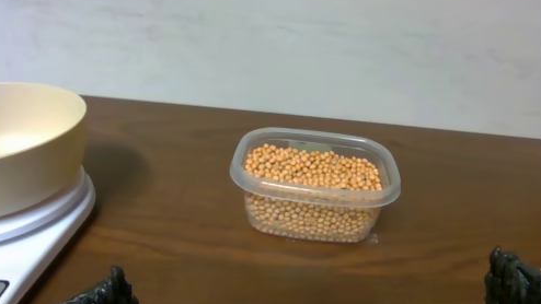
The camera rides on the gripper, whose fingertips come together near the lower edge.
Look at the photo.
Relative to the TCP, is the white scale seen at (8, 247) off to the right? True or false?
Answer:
false
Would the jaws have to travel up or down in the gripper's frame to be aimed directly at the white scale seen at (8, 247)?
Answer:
down
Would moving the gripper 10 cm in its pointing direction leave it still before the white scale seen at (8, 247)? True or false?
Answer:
true
